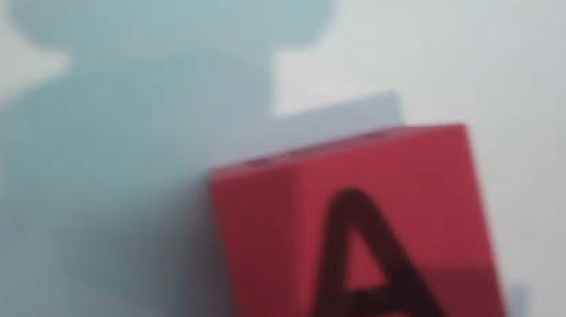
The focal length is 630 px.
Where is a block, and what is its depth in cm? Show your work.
Location: (361, 260)
Opposite edges: (236, 304), (491, 247)
Apparent span = √((491 − 236)² + (304 − 247)²) = 261 px
Real span ≈ 5.0 cm
Depth = focal length × real span ÷ apparent span = 630 × 5.0 ÷ 261 = 12.1 cm
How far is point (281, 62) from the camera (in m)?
0.172
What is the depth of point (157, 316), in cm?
17.0
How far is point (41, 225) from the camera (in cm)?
16.8
